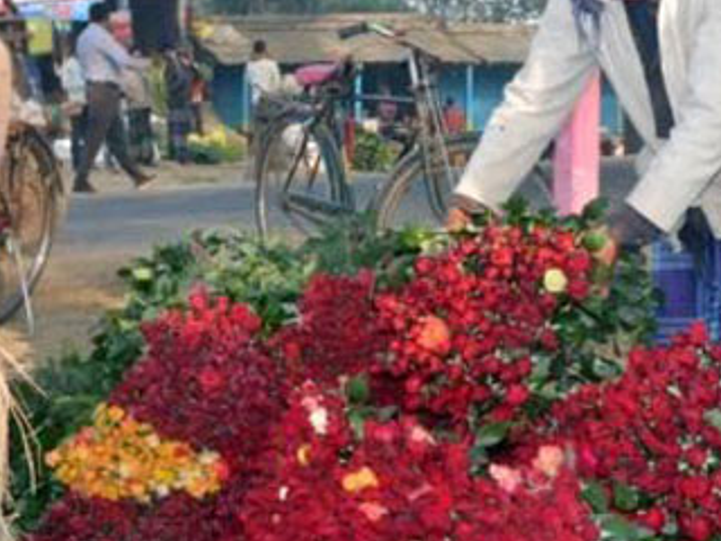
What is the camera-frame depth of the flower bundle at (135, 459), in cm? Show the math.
Edges: (44, 457), (226, 473)
Real size across the line of sight: about 33.3 cm
Apparent size = sqrt((226 - 44)^2 + (473 - 457)^2) = 183 px
Focal length: about 1350 px
Distance = focal length * real size / apparent size = 1350 * 33.3 / 183 = 245.7 cm
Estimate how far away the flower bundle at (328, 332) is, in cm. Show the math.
Edges: (328, 273), (328, 381)
Real size across the line of sight: about 21.0 cm
Apparent size = 381 - 273 = 108 px
Distance = focal length * real size / apparent size = 1350 * 21.0 / 108 = 262.5 cm
